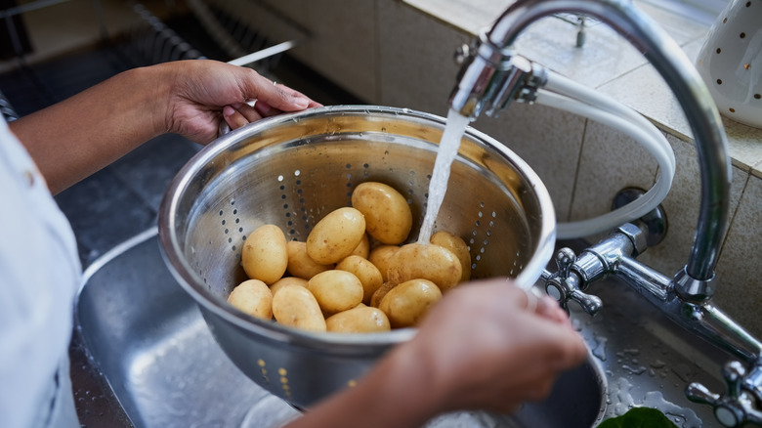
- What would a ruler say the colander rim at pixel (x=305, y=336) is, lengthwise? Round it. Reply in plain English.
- Tip to tip, the colander rim at pixel (x=305, y=336) measures about 11 inches.
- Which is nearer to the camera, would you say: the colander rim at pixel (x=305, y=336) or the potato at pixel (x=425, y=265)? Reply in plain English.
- In the comparison between the colander rim at pixel (x=305, y=336) and the potato at pixel (x=425, y=265), the closer to the camera is the colander rim.
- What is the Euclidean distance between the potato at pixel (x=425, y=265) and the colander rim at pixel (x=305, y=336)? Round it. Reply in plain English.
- A straight line from the potato at pixel (x=425, y=265) to the colander rim at pixel (x=305, y=336) would be 7 inches long.
